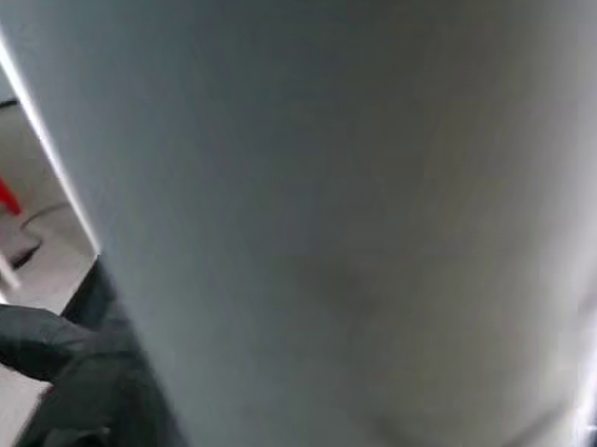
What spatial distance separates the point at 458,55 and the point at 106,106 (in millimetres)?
32

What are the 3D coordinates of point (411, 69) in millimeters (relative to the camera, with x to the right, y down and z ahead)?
(9, -13, 42)

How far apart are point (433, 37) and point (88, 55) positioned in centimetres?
3.1

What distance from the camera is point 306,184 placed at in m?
0.046

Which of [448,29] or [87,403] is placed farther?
[87,403]

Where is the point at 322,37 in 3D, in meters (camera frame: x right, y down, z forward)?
(0.002, -0.016, 0.041)

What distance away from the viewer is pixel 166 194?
0.160 feet

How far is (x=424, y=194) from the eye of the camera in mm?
47

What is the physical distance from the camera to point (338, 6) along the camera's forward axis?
0.040 m

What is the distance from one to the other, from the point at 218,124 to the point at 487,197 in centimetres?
2.7

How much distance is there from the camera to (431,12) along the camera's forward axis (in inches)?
1.58

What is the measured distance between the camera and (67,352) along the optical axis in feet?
0.453

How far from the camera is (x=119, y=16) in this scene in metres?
0.042

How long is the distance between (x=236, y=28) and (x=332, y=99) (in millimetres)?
10

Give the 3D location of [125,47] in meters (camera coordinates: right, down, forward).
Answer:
(-0.016, -0.016, 0.043)

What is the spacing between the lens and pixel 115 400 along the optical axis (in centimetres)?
6.1

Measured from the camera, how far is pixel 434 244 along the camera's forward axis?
0.049m

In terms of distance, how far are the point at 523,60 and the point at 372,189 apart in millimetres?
17

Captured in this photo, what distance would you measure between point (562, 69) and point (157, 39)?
1.41 inches
